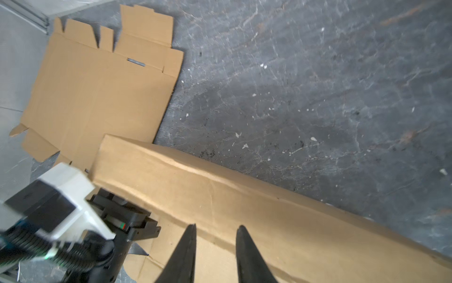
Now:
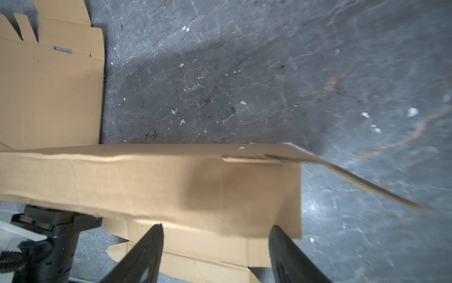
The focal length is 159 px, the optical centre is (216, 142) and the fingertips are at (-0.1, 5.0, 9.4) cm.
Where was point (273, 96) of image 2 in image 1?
[345, 138]
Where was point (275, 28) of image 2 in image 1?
[351, 80]
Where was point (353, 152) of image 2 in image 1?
[431, 207]
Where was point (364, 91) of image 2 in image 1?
[441, 149]
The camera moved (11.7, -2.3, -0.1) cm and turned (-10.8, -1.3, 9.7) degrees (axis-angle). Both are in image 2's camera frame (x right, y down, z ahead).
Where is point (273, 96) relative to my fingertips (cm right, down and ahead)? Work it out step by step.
In image 1: (345, 138)
Lens distortion: small
Corrected for the turn = (345, 138) rotated by (10.8, 1.3, -9.7) degrees = (351, 84)
Disparity in x = 351 − 273 = 78 px
Pixels from centre = 351 − 216 = 135 px
Depth = (focal length × move right − pixels from centre × move ahead) ÷ disparity = (159 × 11.7 − 135 × (-0.1)) ÷ 78 = (1860.3 − (-13.5)) ÷ 78 = 1873.8 ÷ 78 = 24.0 cm
Right of the camera ≈ 8.7 cm
Down from the camera ≈ -6.5 cm
From the fingertips = (right, down, depth) − fingertips = (8.7, -6.5, 24.0) − (-0.1, 5.0, 9.4) = (8.8, -11.5, 14.6) cm
Is that point where the fingertips would close? no
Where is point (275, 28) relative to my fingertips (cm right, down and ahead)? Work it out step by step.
In image 1: (351, 80)
Lens distortion: small
Corrected for the turn = (351, 80) rotated by (10.8, 1.3, -9.7) degrees = (357, 14)
Disparity in x = 357 − 275 = 82 px
Pixels from centre = 357 − 216 = 141 px
Depth = (focal length × move right − pixels from centre × move ahead) ÷ disparity = (159 × 11.7 − 141 × (-0.1)) ÷ 82 = (1860.3 − (-14.1)) ÷ 82 = 1874.4 ÷ 82 = 22.9 cm
Right of the camera ≈ 8.6 cm
Down from the camera ≈ -15.5 cm
From the fingertips = (right, down, depth) − fingertips = (8.6, -15.5, 22.9) − (-0.1, 5.0, 9.4) = (8.7, -20.5, 13.5) cm
Is that point where the fingertips would close? no
